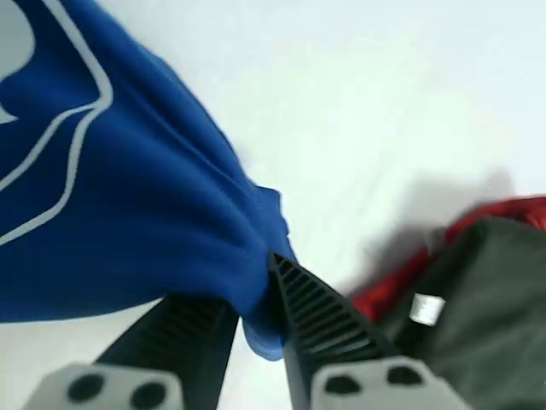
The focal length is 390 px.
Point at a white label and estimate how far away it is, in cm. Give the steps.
Pixel: (423, 307)
Endpoints: (422, 324), (430, 295)
Size in the image = sqrt((430 - 422)**2 + (324 - 295)**2) = 30 px
True size ~ 1.6 cm
Distance = focal length * true size / size in the image = 390 * 1.6 / 30 = 20.8 cm
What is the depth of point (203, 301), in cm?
10.6
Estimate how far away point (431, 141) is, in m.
0.239
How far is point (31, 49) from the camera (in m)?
0.172
